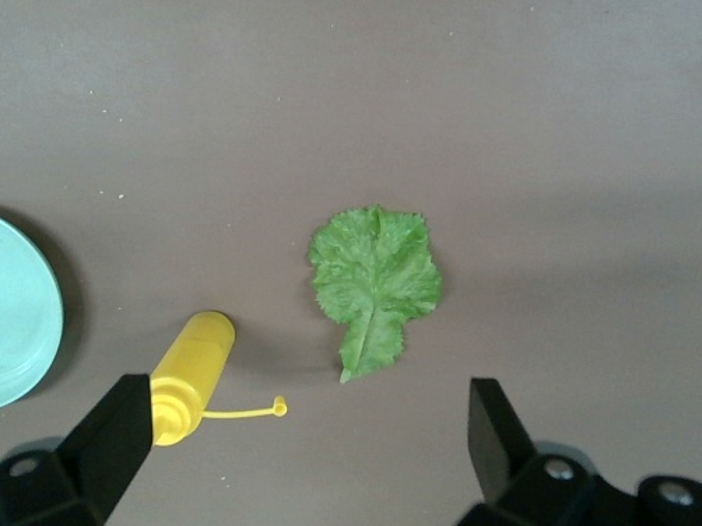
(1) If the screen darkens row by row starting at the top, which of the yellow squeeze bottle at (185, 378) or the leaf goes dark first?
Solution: the leaf
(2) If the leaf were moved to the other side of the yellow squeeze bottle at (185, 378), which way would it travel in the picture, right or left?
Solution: left
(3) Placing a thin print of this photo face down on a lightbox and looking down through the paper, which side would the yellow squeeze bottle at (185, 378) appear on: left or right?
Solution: right
